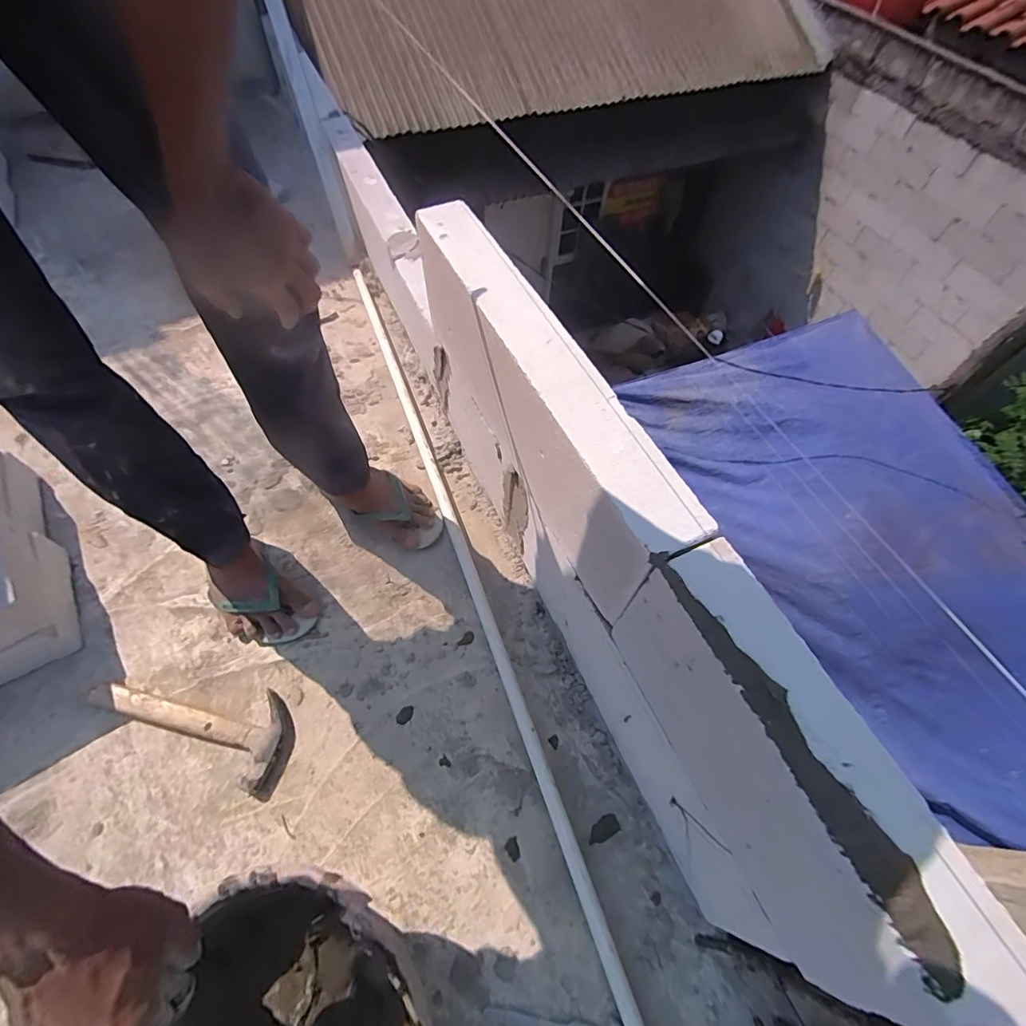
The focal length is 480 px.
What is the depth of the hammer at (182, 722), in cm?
71.4
